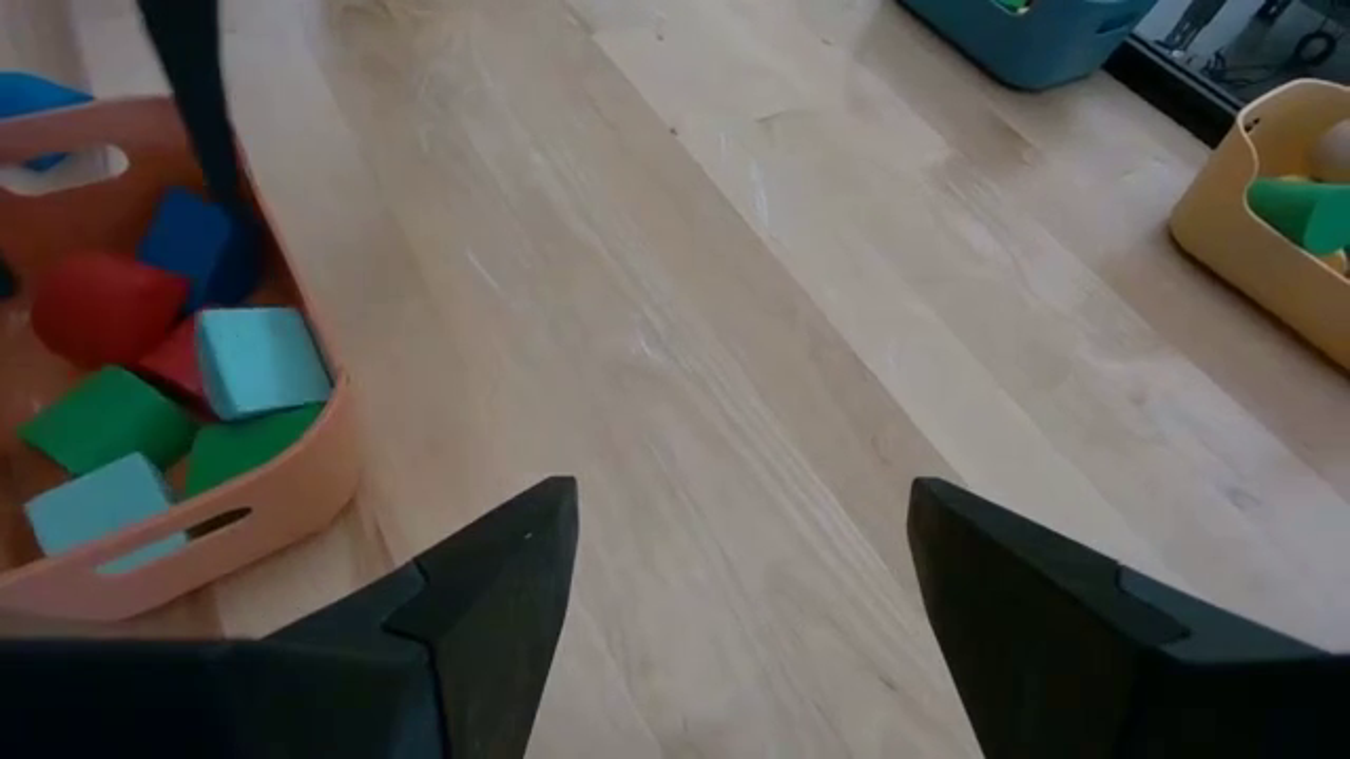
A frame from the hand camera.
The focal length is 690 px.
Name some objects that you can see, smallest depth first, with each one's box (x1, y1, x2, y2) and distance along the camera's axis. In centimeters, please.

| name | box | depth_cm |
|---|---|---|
| orange plastic bin | [0, 97, 359, 620] | 17.3 |
| light blue block | [25, 453, 188, 573] | 18.6 |
| green block | [184, 405, 323, 498] | 19.7 |
| green block | [19, 367, 196, 476] | 20.1 |
| light blue block | [196, 308, 331, 422] | 20.7 |
| red block | [32, 251, 190, 367] | 21.1 |
| red block | [133, 318, 209, 409] | 21.2 |
| dark blue block | [139, 188, 262, 310] | 23.3 |
| dark blue block | [0, 72, 93, 171] | 26.7 |
| green block | [1247, 179, 1350, 255] | 28.8 |
| yellow plastic bin | [1171, 80, 1350, 369] | 34.1 |

